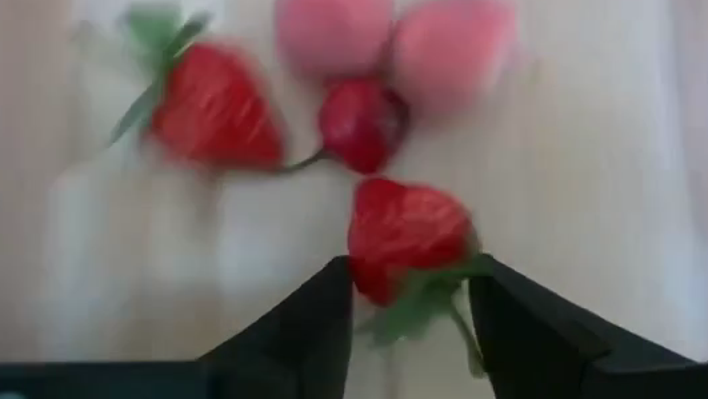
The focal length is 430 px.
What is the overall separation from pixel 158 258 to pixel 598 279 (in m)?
0.111

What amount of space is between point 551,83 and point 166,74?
98 mm

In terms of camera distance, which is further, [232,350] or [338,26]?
[338,26]

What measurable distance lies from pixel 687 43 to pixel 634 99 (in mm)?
24

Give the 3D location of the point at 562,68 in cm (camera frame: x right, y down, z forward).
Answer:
(5.6, -3.5, 11.4)

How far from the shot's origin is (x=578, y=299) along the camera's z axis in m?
0.108

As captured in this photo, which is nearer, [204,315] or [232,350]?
[232,350]

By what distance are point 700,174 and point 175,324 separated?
0.142 metres

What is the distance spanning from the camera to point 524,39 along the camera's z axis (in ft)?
0.375

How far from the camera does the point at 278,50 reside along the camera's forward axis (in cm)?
11.2

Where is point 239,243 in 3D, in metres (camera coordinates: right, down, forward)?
(-0.028, 0.011, 0.107)

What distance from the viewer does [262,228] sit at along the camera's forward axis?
0.352 feet

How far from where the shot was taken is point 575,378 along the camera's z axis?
2.32 inches

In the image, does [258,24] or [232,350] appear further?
[258,24]

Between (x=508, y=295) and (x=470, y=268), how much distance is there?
1.8 centimetres

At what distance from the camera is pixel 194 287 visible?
10.5 cm

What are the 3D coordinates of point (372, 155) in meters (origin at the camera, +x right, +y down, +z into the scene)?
(0.005, -0.010, 0.103)

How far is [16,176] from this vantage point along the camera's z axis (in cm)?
10.7

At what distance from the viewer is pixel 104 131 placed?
4.27 inches

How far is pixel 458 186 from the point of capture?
0.110 m

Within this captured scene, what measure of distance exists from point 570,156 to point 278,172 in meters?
0.076
